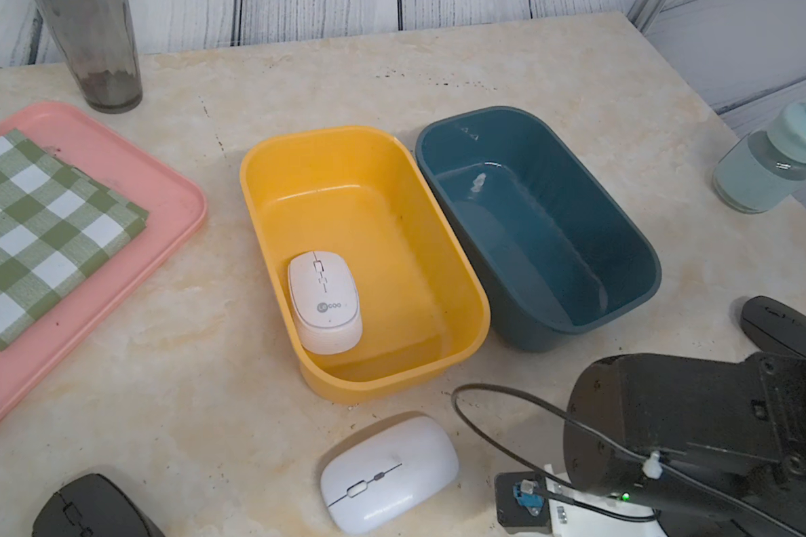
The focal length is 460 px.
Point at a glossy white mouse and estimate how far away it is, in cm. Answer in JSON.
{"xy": [321, 283], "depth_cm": 38.4}
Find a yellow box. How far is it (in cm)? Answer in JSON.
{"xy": [335, 190], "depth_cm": 46.9}
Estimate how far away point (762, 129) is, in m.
0.531
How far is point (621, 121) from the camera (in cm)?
60.8
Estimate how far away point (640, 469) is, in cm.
17.5
